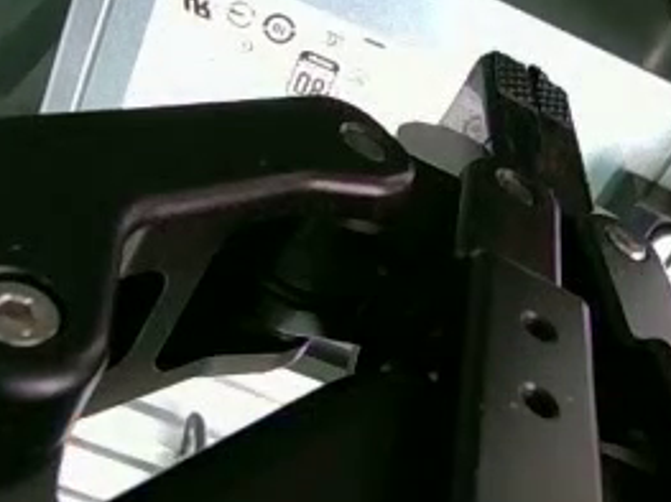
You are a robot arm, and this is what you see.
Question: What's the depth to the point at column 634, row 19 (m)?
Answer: 0.223 metres.

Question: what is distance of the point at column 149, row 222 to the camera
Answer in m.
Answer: 0.090 metres.

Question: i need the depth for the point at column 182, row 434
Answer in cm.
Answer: 51.6 centimetres.

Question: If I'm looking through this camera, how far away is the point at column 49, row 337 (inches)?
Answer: 2.9 inches.

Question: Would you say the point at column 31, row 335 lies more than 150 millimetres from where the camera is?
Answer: No.

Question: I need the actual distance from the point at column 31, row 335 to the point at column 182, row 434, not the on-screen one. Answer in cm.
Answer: 45.4 centimetres.

